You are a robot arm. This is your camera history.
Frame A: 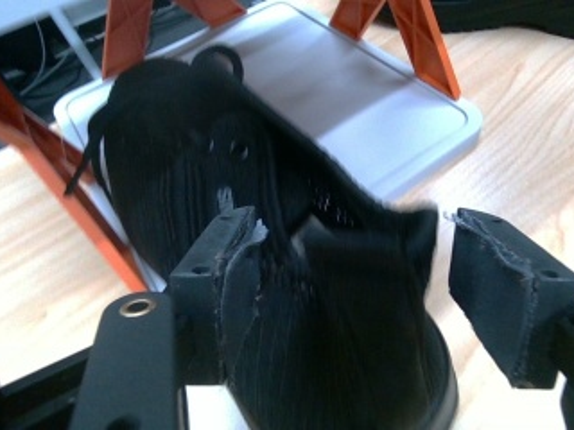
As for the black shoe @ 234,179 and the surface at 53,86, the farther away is the surface at 53,86.
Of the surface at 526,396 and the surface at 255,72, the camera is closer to the surface at 526,396.
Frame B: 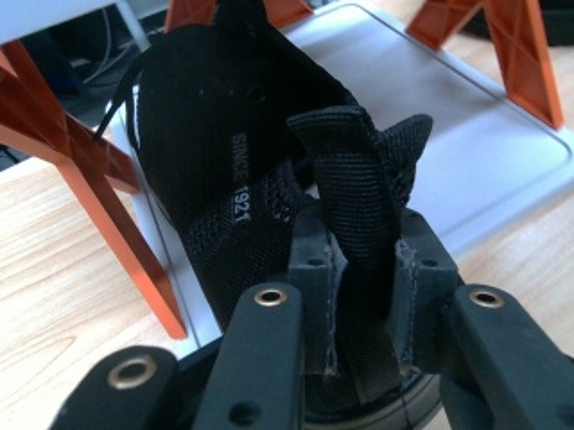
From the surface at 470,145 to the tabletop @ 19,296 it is 28 centimeters.
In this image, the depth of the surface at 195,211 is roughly 14 centimeters.
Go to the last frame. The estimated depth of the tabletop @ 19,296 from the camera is 24 centimeters.
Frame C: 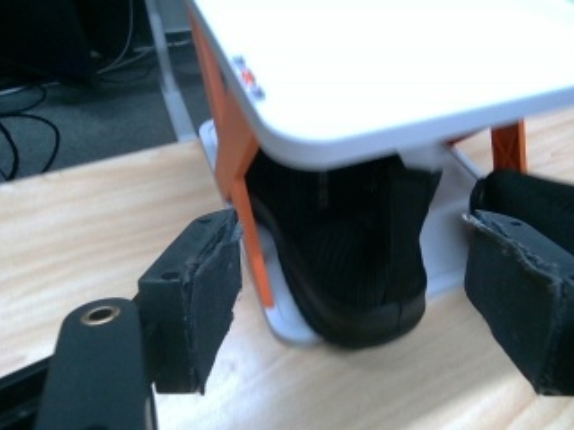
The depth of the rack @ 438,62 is 18 centimeters.
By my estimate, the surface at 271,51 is 18 centimeters from the camera.
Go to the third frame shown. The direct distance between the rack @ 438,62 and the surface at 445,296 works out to 18 centimeters.
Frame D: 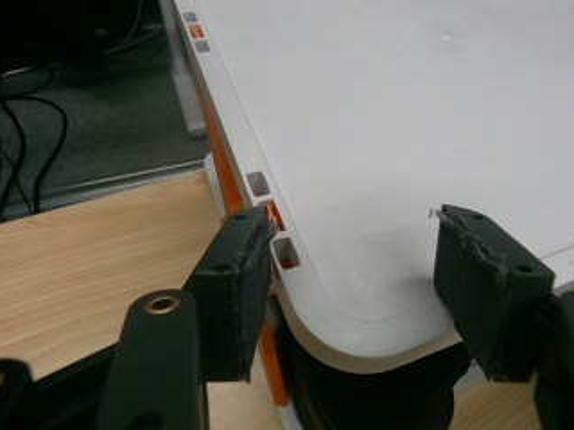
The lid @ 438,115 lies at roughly 15 centimeters from the camera.
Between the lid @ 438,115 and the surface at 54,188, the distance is 130 centimeters.
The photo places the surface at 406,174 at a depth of 12 centimeters.
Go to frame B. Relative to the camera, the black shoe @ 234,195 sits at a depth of 14 centimeters.
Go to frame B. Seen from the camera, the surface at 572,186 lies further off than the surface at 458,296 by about 13 centimeters.
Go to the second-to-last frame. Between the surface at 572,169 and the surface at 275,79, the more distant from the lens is the surface at 572,169.
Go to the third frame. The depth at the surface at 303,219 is 25 centimeters.
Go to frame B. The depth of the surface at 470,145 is 22 centimeters.
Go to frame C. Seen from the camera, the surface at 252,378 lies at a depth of 25 centimeters.
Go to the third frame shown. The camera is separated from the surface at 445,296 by 29 centimeters.
